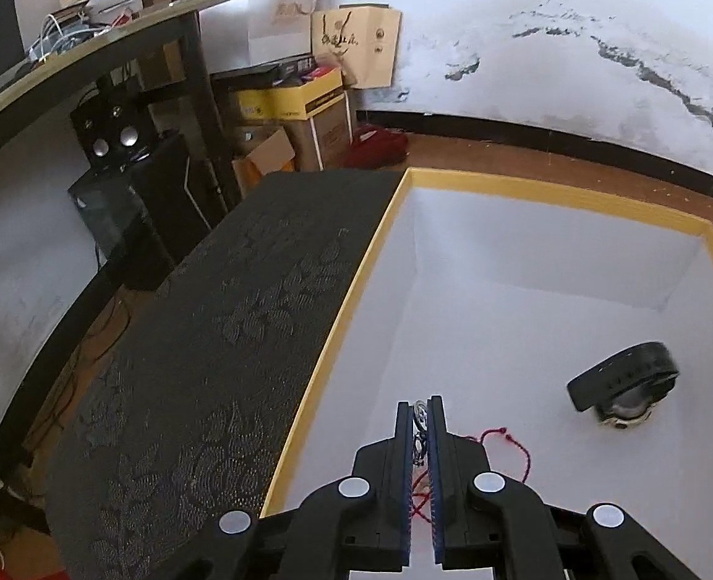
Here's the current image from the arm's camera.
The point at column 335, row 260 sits 36.8 cm from the camera.
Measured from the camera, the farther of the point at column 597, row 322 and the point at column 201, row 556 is the point at column 597, row 322.
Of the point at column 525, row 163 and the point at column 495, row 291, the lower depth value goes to the point at column 495, row 291.
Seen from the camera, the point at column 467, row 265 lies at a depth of 30.5 cm.
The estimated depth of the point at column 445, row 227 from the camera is 28.4 cm.
